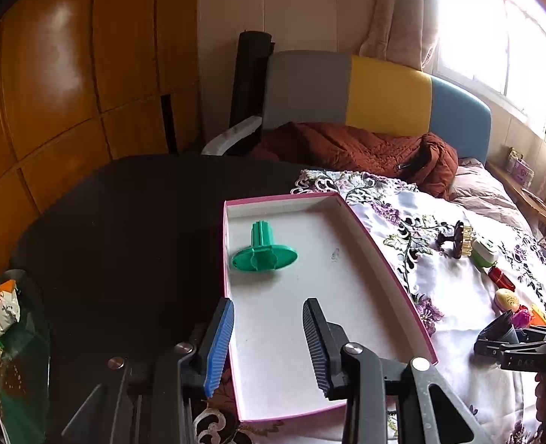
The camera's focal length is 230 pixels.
Of the pink tray @ (382, 269) and point (166, 63), which is a longer way from the camera?
point (166, 63)

Of point (442, 371) and point (208, 72), which is a longer way from the camera?
point (208, 72)

Of point (190, 138) and point (398, 84), which is a longer way from the camera?
point (190, 138)

Of point (234, 394) and point (255, 163), which is a longer way from the camera?
point (255, 163)

How far do you reckon point (398, 84) is from the pink tray @ (382, 269)? In cm, please. Leave out the unit.
92.4

